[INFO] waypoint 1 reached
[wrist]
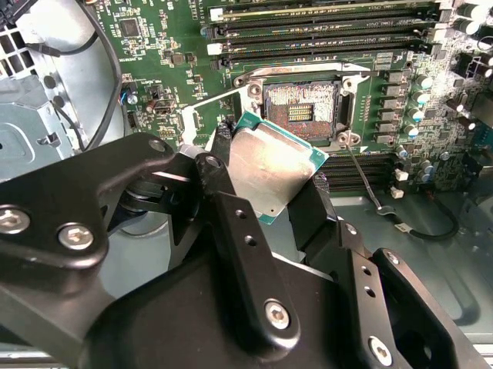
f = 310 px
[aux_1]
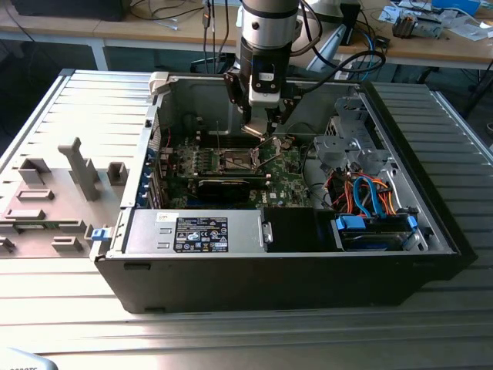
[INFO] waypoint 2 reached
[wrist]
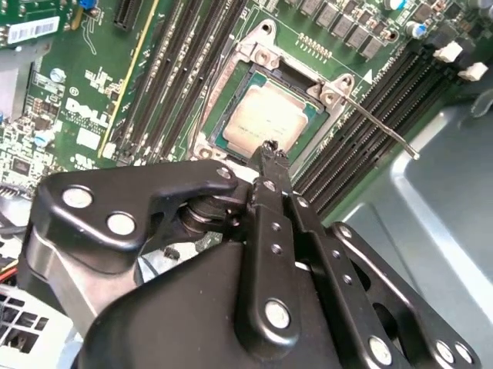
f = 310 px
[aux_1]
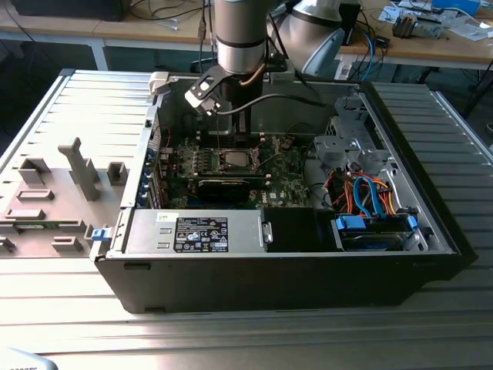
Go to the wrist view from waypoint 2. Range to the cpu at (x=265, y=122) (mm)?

Its depth is about 186 mm.

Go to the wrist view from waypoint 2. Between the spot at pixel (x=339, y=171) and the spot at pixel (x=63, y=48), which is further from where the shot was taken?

It's the spot at pixel (x=339, y=171).

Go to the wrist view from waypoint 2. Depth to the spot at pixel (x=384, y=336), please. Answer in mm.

The depth is 71 mm.

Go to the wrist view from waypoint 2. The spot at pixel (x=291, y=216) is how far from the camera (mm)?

About 119 mm.

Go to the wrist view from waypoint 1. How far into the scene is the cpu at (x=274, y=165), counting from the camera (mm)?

Around 143 mm.

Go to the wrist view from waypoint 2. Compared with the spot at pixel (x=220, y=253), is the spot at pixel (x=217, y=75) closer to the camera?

no

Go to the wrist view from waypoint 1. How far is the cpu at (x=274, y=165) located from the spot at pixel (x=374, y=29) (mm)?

roughly 139 mm

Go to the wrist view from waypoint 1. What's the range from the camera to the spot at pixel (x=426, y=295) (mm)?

Looks like 96 mm.

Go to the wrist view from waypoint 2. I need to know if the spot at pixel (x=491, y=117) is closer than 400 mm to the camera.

yes

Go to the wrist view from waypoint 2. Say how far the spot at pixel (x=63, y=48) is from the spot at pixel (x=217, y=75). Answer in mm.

Close to 87 mm.

